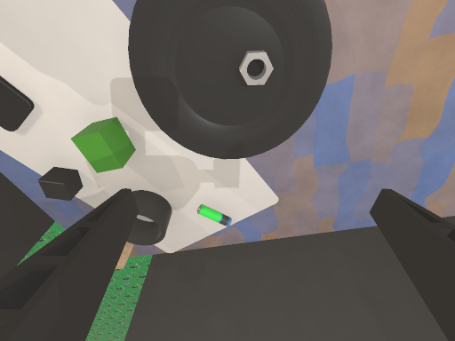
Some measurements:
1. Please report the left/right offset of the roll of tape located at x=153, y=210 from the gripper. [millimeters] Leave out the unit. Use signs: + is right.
-136
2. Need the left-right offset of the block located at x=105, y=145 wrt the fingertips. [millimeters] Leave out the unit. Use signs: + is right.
-164
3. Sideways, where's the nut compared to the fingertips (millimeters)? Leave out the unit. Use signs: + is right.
23
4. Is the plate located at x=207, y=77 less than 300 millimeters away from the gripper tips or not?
Yes
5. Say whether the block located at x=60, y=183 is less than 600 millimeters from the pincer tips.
Yes
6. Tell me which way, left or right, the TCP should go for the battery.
left
